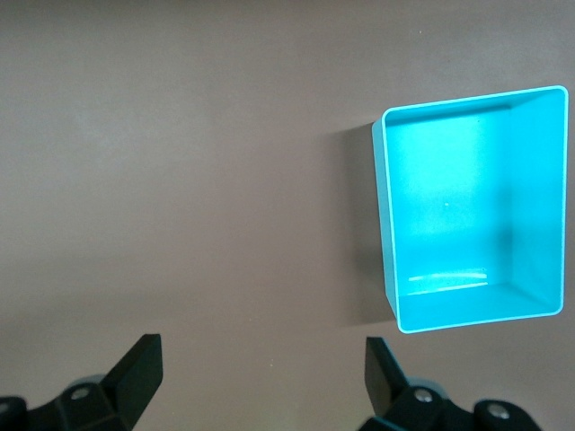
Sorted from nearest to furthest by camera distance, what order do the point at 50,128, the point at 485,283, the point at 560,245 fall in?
the point at 560,245, the point at 50,128, the point at 485,283

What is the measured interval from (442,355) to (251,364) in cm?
34.9

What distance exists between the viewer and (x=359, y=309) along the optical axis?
610mm

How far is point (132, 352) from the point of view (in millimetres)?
131

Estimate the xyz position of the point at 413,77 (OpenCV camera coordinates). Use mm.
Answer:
(192, -216, 536)

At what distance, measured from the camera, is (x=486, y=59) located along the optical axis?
531 millimetres

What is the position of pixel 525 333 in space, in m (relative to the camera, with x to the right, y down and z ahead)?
(0.424, 0.210, 0.621)

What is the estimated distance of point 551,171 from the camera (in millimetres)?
492

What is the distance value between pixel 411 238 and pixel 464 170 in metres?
0.139

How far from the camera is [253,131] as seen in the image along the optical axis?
0.551m

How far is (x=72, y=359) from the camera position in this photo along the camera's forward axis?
0.628 metres

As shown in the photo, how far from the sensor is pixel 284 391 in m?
0.641

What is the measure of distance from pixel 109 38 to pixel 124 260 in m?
0.354

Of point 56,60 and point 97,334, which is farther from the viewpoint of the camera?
point 97,334

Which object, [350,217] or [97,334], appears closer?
[350,217]

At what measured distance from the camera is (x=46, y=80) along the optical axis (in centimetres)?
53.4

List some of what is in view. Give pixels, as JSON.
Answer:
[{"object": "turquoise bin", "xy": [385, 233]}]

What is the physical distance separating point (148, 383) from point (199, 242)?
46.0 centimetres
